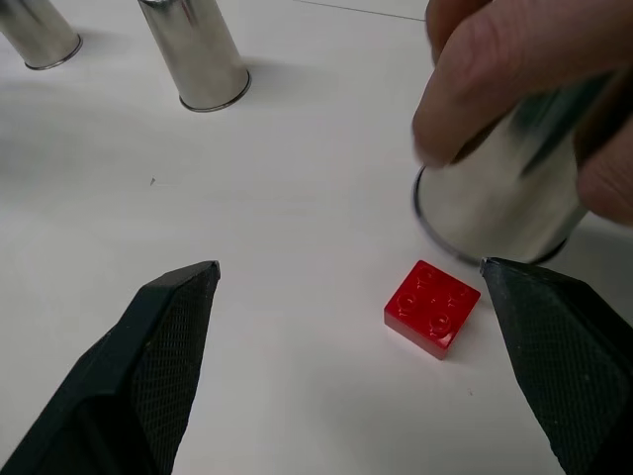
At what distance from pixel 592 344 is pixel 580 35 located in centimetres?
5.2

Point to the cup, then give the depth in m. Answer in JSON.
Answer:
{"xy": [503, 203], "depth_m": 0.148}

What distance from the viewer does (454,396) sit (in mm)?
166

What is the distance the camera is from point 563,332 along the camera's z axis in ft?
0.228

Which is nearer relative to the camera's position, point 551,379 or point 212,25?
point 551,379

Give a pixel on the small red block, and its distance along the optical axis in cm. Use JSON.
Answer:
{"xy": [432, 308], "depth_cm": 17.5}

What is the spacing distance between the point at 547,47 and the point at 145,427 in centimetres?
9.3

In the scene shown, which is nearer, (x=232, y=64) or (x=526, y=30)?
(x=526, y=30)

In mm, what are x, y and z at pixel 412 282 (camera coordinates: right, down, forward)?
(48, 21, 184)

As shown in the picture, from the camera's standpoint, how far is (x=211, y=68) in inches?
10.85

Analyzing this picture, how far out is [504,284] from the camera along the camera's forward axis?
0.092 m

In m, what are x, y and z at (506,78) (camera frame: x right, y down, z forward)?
(0.038, -0.031, 0.075)

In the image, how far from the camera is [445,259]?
20.6 centimetres

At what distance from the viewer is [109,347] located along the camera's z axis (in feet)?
0.203

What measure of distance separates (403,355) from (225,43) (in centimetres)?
23.9

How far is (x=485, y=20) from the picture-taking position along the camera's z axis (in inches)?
2.92

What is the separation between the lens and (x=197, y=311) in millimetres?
85

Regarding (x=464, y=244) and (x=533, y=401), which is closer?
(x=533, y=401)

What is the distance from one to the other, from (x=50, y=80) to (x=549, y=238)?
409mm
